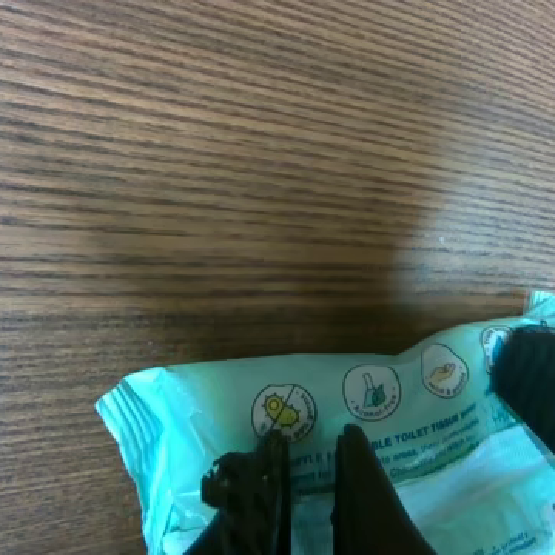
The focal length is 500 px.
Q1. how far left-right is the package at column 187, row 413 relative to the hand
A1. That's 0.022 m left.

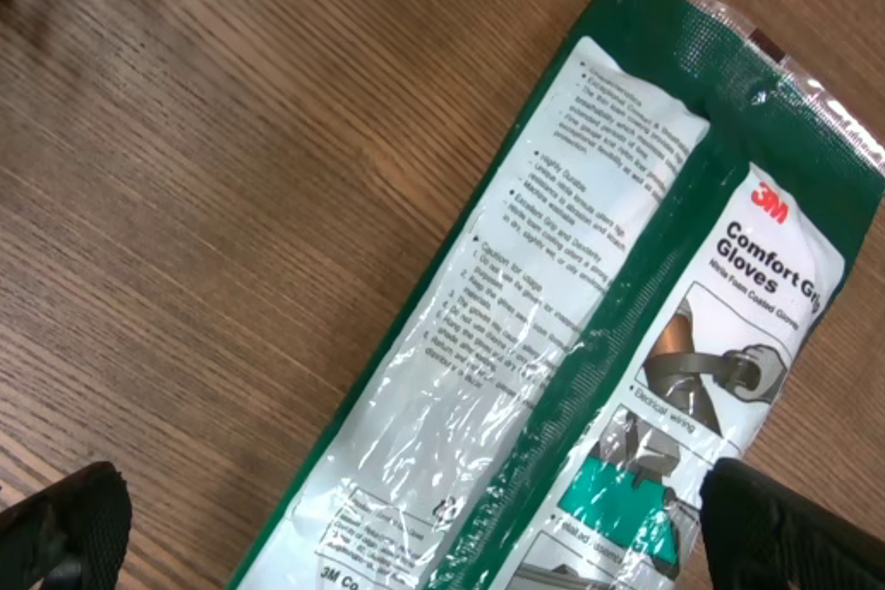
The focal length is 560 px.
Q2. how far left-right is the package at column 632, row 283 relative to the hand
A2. That's 0.069 m right.

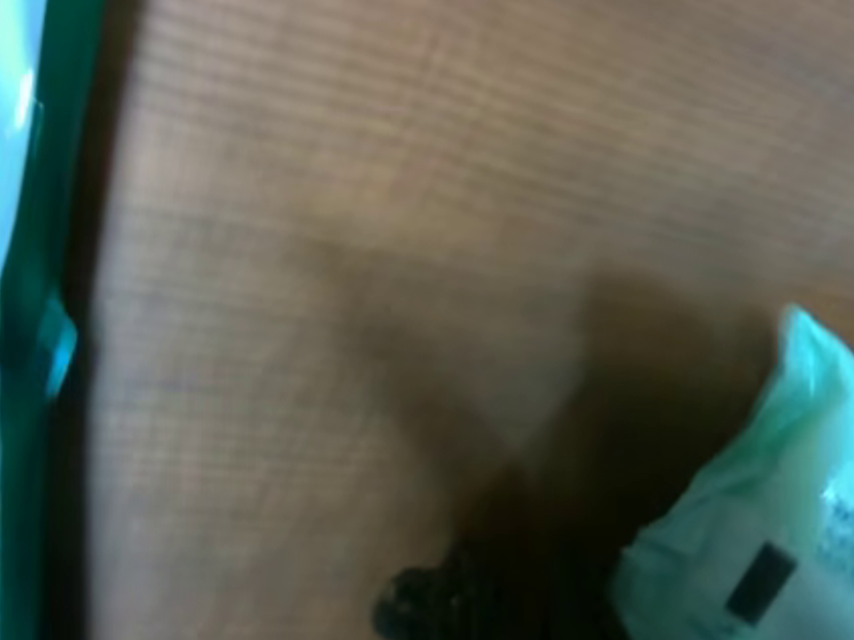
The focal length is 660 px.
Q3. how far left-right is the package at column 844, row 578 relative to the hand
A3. That's 0.047 m right.

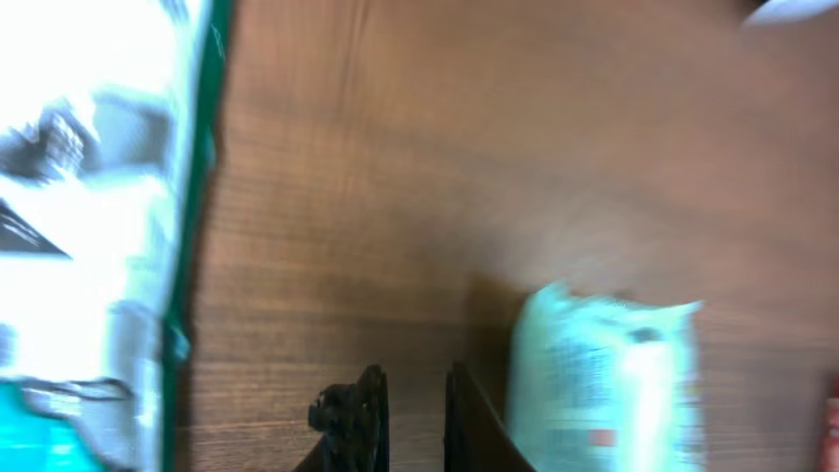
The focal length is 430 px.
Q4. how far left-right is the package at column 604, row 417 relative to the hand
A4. That's 0.057 m right.

